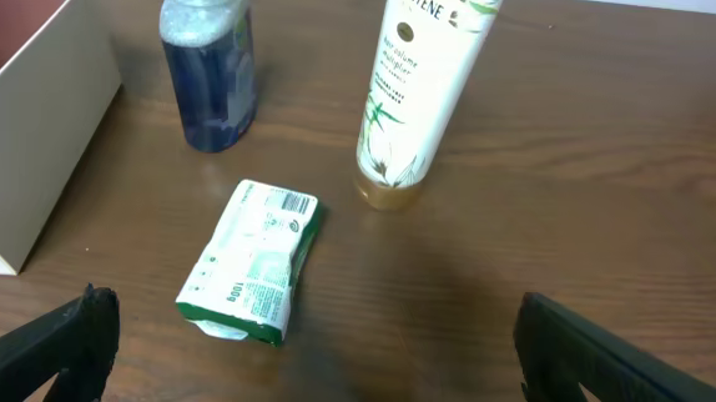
Looking from the camera, where would a wedge on the white Pantene tube @ [430, 65] stop it from drifting sideways into the green-white packet @ [252, 262], left or right? Return JSON.
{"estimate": "left"}
With a gradient filter shading the lower part of the frame, which of the green-white packet @ [252, 262] or the spray bottle @ [208, 65] receives heavier shading? Return JSON.
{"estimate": "the green-white packet"}
If the robot collected items in top-down order as shown in the photo, which of the spray bottle @ [208, 65] or the green-white packet @ [252, 262] would be collected later? Return JSON.
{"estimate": "the green-white packet"}
After a horizontal flip of the picture, would the white Pantene tube @ [430, 65] sit further to the right or left than the green-white packet @ [252, 262]? Return JSON.
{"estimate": "left"}
Which side of centre, left or right, is the only one the spray bottle @ [208, 65] is present in? Return JSON.
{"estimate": "left"}
